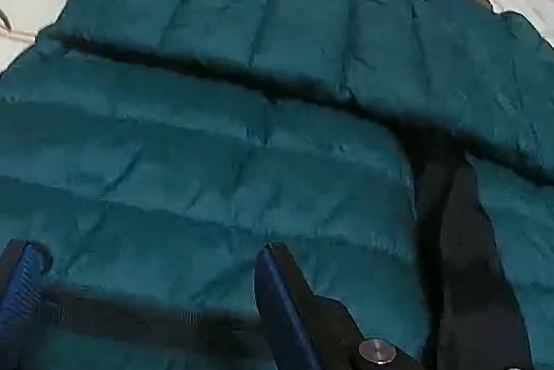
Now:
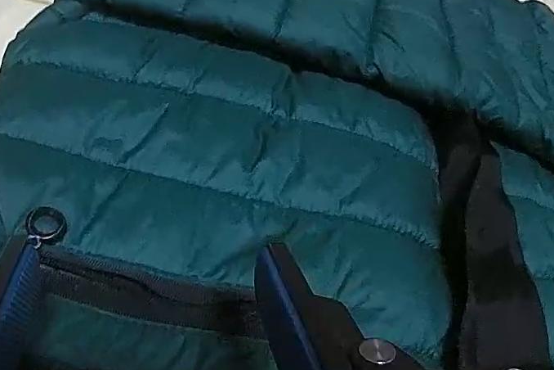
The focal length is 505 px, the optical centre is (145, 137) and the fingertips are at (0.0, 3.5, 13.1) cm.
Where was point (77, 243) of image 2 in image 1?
[63, 274]
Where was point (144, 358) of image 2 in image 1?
out of view
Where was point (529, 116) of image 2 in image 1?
[503, 129]
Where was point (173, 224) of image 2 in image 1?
[154, 254]
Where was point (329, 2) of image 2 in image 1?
[302, 29]
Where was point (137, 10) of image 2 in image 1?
[114, 47]
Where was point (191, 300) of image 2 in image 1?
[175, 321]
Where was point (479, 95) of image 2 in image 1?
[453, 112]
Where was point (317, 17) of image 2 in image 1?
[290, 46]
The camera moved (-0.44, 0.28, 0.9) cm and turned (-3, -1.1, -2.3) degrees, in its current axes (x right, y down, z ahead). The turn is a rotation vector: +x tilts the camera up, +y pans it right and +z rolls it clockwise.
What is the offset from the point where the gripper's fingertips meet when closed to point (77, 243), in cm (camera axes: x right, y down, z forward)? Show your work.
Match in image 1: (63, 274)
Lens distortion: small
Corrected for the turn = (63, 274) rotated by (3, 1.1, 2.3) degrees = (69, 242)
Disparity in x = 69 - 77 = -8 px, too small to triangulate
Depth by eye ≈ 16.5 cm
Right of the camera = (x - centre x) × depth / focal length = (77 - 145) × 16.5 / 505 = -2.2 cm
Down from the camera = (y - centre y) × depth / focal length = (243 - 137) × 16.5 / 505 = 3.5 cm
Offset = (right, down, depth) - fingertips = (-2.2, 3.5, 16.5) - (0.0, 3.5, 13.1) = (-2.2, 0.0, 3.4) cm
Is that point where the fingertips would close? no
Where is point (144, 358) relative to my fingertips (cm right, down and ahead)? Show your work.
Match in image 1: out of view, so can't triangulate
Depth by eye ≈ 14.1 cm
Right of the camera ≈ 0.0 cm
Down from the camera ≈ 6.6 cm
Offset = (right, down, depth) - fingertips = (0.0, 6.6, 14.1) - (0.0, 3.5, 13.1) = (0.0, 3.1, 1.0) cm
Is that point where the fingertips would close? no
